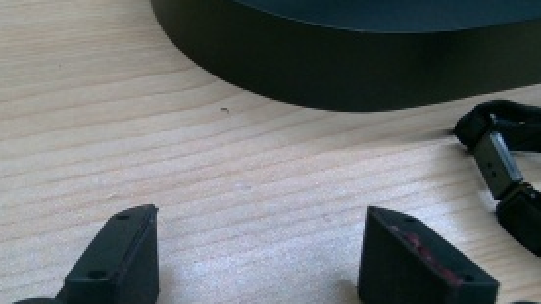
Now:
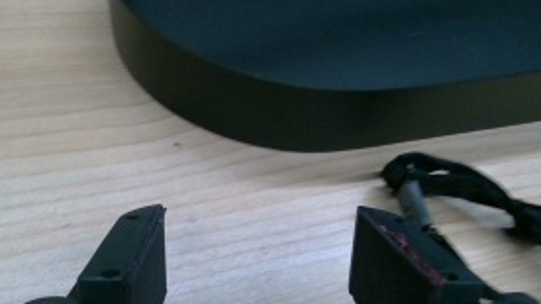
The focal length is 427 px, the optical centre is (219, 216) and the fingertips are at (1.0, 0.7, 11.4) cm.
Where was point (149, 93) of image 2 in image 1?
[189, 56]
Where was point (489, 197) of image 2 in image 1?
out of view
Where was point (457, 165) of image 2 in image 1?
out of view
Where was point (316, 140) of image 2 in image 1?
[373, 98]
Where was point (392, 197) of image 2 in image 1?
[468, 155]
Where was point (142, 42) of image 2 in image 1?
[172, 0]
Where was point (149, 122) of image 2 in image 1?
[194, 88]
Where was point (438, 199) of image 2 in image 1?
[521, 155]
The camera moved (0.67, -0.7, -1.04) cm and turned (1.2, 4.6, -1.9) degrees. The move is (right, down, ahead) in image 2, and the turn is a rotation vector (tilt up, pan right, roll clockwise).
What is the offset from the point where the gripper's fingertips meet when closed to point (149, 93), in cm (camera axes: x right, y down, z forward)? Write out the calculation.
Same point in image 1: (189, 56)
Lens distortion: small
Corrected for the turn = (189, 56) rotated by (-1.2, -4.6, 1.9) degrees = (160, 63)
Parallax in y = 63 - 93 = -30 px
Pixels from centre = 63 - 216 = -153 px
Depth = (focal length × move down - pixels from centre × move ahead) / parallax = (427 × (-0.7) - (-153) × (-1.04)) / (-30) = (-298.9 - 159.12) / (-30) = -458.02 / (-30) = 15.3 cm
Right of the camera = (x - centre x) × depth / focal length = (149 - 219) × 15.3 / 427 = -2.5 cm
Down from the camera = (y - centre y) × depth / focal length = (93 - 216) × 15.3 / 427 = -4.4 cm
Offset = (right, down, depth) - fingertips = (-2.5, -4.4, 15.3) - (1.0, 0.7, 11.4) = (-3.5, -5.1, 3.9) cm
Is that point where the fingertips would close? no
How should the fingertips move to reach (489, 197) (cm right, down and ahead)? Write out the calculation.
Same point in image 1: out of view, so can't triangulate
Depth ≈ 13.8 cm
Right of the camera = (x - centre x) × depth / focal length = (489 - 219) × 13.8 / 427 = 8.7 cm
Down from the camera = (y - centre y) × depth / focal length = (197 - 216) × 13.8 / 427 = -0.6 cm
Offset = (right, down, depth) - fingertips = (8.7, -0.6, 13.8) - (1.0, 0.7, 11.4) = (7.7, -1.3, 2.4) cm
Is that point where the fingertips would close? no
